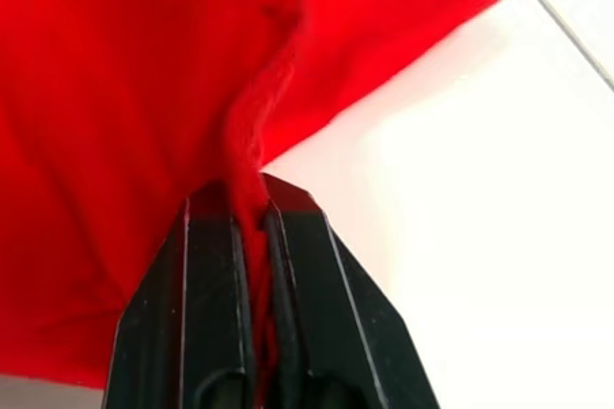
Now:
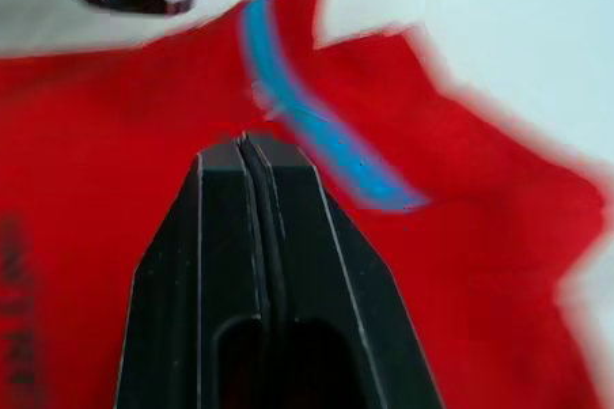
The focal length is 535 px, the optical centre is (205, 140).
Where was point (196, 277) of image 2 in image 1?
on the gripper
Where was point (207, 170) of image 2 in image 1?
on the gripper
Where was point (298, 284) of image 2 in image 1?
on the gripper
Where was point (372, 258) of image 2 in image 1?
on the gripper
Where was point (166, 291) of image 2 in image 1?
on the gripper
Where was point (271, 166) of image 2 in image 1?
on the gripper
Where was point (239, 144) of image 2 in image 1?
on the gripper
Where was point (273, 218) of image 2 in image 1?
on the gripper
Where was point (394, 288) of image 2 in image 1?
on the gripper
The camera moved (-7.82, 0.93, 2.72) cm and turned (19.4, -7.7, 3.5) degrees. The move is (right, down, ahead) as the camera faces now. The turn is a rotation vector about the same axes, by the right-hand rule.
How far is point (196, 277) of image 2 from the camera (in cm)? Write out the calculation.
Match in image 1: it moves with the camera, so can't triangulate
Estimated depth: about 5.9 cm
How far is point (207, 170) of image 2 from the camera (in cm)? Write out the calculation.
Match in image 1: it moves with the camera, so can't triangulate
Estimated depth: about 7.3 cm
